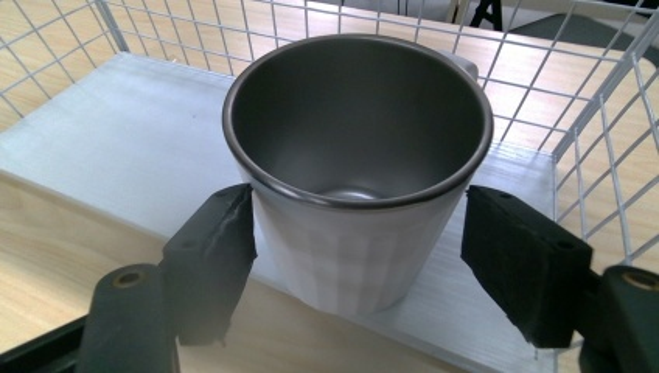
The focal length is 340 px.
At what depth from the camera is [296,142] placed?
0.162 m

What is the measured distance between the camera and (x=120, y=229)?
0.221m

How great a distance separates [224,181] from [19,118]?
0.221 m

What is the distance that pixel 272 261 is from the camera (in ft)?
0.611

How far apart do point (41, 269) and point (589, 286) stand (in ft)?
0.878

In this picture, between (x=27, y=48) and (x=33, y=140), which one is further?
(x=27, y=48)

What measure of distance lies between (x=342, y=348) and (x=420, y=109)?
12.4 cm

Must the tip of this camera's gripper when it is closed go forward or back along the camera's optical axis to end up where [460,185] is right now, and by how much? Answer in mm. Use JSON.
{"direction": "back", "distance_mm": 36}

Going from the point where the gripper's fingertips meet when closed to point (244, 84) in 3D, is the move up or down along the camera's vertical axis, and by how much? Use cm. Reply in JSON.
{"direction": "up", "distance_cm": 3.6}

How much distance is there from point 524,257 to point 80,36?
48.5 centimetres

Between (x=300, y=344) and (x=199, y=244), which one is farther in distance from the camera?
(x=300, y=344)

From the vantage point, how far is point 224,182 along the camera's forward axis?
22.3 centimetres

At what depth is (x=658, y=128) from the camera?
137 mm

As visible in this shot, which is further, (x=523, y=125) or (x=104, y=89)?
(x=104, y=89)

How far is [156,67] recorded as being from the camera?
310 millimetres

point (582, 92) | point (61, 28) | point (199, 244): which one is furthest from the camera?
point (61, 28)

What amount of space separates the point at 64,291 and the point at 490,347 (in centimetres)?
23.4

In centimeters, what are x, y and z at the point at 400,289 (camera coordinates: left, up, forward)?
(-2.9, -4.3, 13.9)

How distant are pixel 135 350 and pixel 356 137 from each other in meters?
0.136

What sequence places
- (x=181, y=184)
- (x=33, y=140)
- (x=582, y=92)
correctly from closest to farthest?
1. (x=181, y=184)
2. (x=33, y=140)
3. (x=582, y=92)

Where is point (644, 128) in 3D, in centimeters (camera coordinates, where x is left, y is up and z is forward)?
(-24.6, 4.5, 26.2)

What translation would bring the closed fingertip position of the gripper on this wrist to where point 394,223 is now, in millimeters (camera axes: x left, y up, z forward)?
(-6, -2, -36)

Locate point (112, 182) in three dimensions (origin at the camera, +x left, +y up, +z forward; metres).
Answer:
(0.145, 0.002, 0.225)

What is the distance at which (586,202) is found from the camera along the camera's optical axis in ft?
0.718

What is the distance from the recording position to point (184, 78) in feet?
0.977

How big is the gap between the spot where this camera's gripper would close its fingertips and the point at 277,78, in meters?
0.054

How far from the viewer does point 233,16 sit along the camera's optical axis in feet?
1.289
